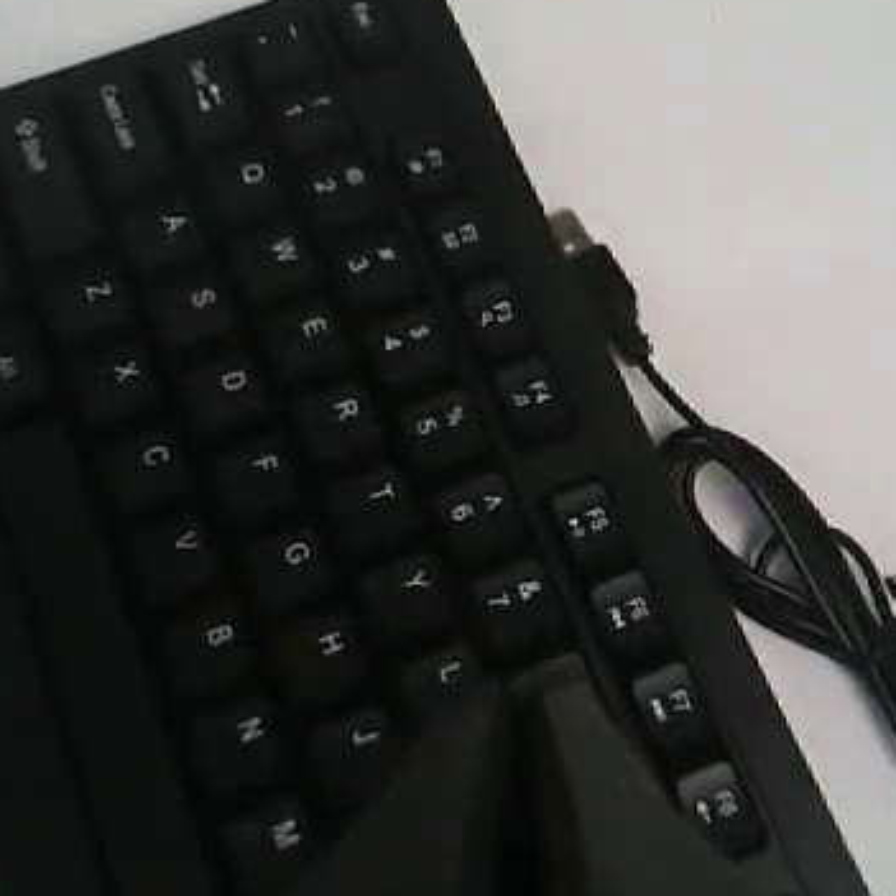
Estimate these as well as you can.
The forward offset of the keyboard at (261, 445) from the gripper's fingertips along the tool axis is 13.2 cm.
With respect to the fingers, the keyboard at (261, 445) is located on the left.
